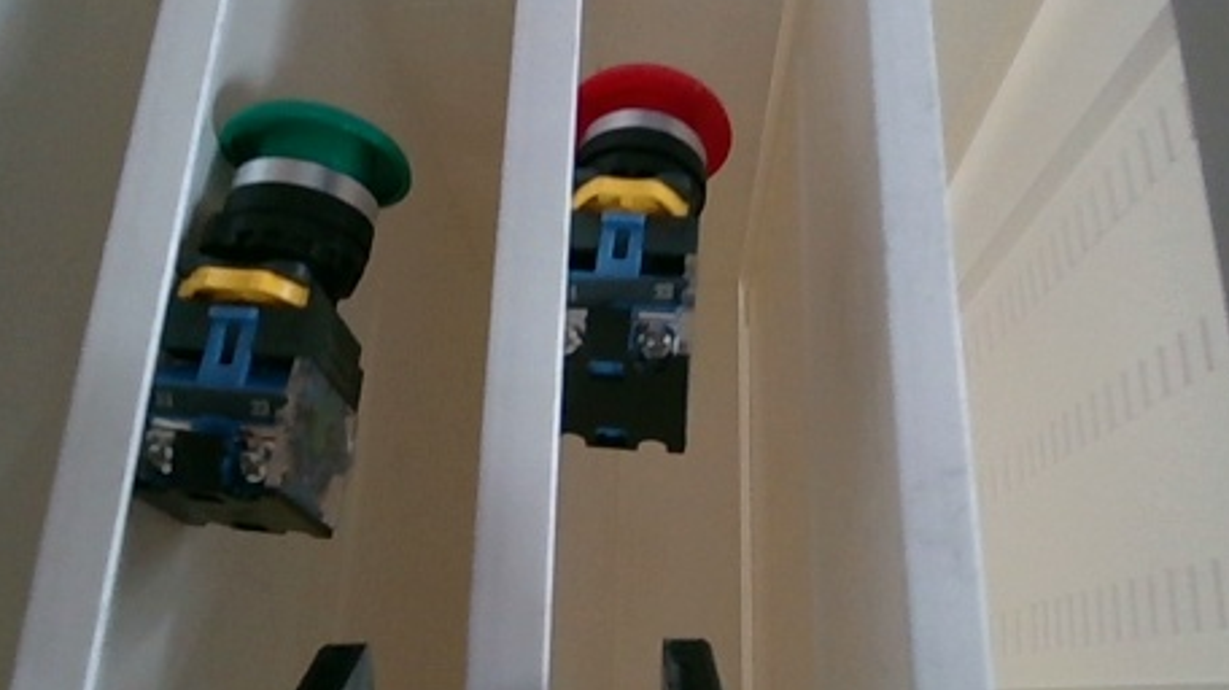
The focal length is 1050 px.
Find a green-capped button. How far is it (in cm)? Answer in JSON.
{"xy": [287, 322], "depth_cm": 18.1}
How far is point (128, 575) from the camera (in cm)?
16.5
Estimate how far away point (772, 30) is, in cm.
29.5
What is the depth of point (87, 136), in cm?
26.9
